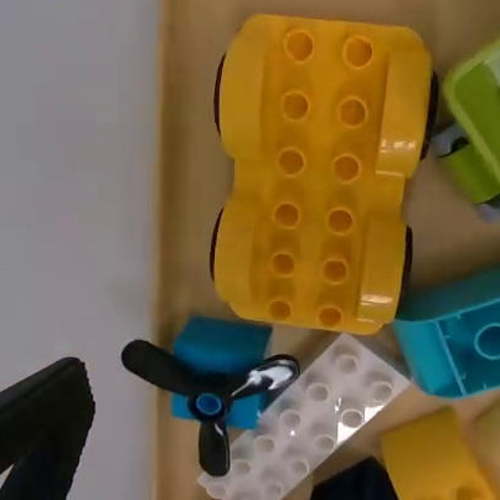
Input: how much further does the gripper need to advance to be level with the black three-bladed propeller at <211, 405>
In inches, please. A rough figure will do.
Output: Something like 2 inches.
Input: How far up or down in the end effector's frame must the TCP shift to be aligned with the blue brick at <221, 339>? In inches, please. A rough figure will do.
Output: For the arm to point straight at the blue brick at <221, 339>, its up/down shift in gripper coordinates is 2 inches down.
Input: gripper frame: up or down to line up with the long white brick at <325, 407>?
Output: For pointing at the long white brick at <325, 407>, the required vertical shift in the gripper's own frame is down.
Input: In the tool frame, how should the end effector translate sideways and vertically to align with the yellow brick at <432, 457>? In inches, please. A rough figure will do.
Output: The in-plane displacement from the gripper axis to the yellow brick at <432, 457> amounts to 2 inches to the right and 4 inches down.
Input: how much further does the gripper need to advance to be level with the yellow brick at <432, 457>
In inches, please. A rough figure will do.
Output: Something like 2 inches.
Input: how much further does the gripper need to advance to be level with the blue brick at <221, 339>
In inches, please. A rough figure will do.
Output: Something like 3 inches.
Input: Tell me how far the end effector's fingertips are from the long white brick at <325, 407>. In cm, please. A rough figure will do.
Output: My estimate: 10 centimeters.
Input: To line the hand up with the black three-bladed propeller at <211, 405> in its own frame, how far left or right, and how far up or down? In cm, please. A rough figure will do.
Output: It's 4 centimeters to the left and 7 centimeters down.
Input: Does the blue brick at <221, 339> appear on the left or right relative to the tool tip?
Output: The blue brick at <221, 339>? left.
